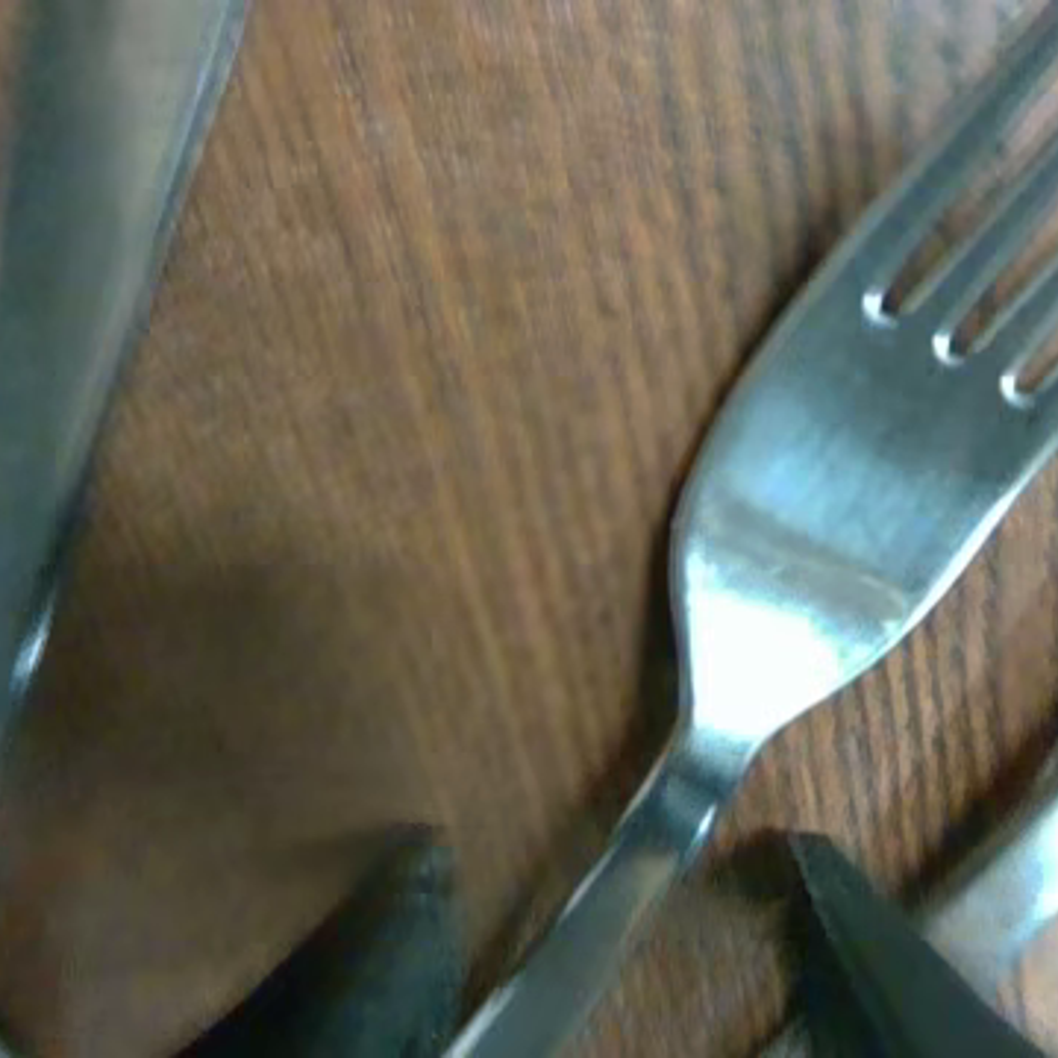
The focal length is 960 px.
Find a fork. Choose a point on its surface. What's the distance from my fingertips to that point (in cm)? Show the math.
Where the fingertips would meet: at (609, 876), depth ≈ 9.5 cm
Fork: at (891, 427), depth ≈ 8.4 cm
Forward = object depth - fingertip depth = 8.4 - 9.5 = -1.1 cm
Right of the fingertips ≈ 2.5 cm
Down from the fingertips ≈ -4.3 cm
Total distance = sqrt(forward^2 + right^2 + down^2) = sqrt((-1.1)^2 + 2.5^2 + (-4.3)^2) = 5.1 cm
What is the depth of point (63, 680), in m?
0.094
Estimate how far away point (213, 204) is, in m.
0.081
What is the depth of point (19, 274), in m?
0.082
